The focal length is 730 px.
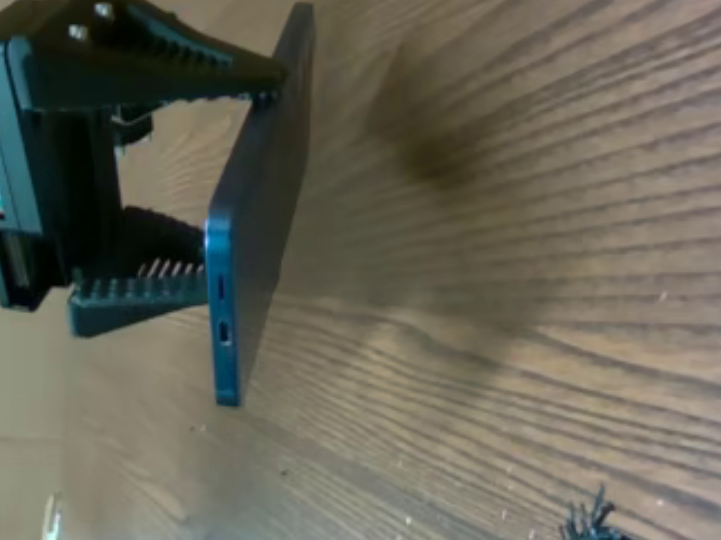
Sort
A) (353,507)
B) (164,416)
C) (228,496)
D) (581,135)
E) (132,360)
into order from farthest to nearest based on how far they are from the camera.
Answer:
(132,360) > (164,416) > (228,496) > (353,507) > (581,135)

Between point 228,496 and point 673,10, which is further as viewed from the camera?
point 228,496

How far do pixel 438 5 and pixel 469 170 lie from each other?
0.079 m

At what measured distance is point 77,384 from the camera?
2.688 feet

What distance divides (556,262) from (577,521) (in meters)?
0.083

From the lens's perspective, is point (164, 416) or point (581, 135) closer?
point (581, 135)

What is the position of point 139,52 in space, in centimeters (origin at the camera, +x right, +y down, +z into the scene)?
(-6.7, -6.7, 21.6)

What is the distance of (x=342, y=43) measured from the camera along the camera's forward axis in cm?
38.6

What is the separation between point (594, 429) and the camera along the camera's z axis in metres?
0.237

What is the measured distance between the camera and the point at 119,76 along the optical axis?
0.209 metres

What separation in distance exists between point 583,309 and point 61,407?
81.5cm

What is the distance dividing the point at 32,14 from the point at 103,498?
57.9cm

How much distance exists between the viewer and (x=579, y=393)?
0.243 meters

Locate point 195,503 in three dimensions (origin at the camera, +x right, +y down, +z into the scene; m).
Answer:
(-0.114, 0.163, 0.488)

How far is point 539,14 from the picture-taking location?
0.275m

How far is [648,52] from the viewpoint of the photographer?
9.34 inches

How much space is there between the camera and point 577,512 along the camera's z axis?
23.8 cm

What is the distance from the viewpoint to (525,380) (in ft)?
0.858

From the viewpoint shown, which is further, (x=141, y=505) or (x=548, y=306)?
(x=141, y=505)

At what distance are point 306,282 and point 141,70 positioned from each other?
196mm

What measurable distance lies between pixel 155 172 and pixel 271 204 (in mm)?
443

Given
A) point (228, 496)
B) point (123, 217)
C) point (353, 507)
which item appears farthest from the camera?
point (228, 496)

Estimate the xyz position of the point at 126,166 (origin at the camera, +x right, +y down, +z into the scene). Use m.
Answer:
(-0.242, -0.108, 0.725)
